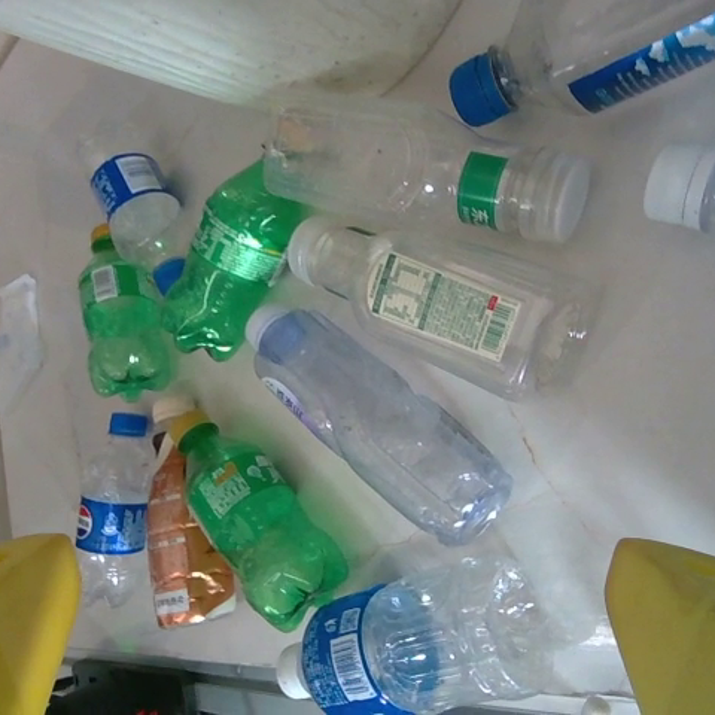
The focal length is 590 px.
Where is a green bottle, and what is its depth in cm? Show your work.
Position in the image: (237, 253)
Endpoints: (193, 243), (274, 280)
Apparent size = √((274 - 193)² + (280 - 243)²) = 89 px
Physical size ≈ 5.6 cm
Distance from the camera = focal length · physical size / apparent size = 590 · 5.6 / 89 = 37.1 cm
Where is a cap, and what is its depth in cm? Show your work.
Position in the image: (478, 100)
Endpoints: (462, 62), (491, 121)
Apparent size = √((491 - 462)² + (121 - 62)²) = 66 px
Physical size ≈ 3.0 cm
Distance from the camera = focal length · physical size / apparent size = 590 · 3.0 / 66 = 26.8 cm
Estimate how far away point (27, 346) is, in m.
0.661
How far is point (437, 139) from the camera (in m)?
0.268
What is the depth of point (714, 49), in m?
0.215
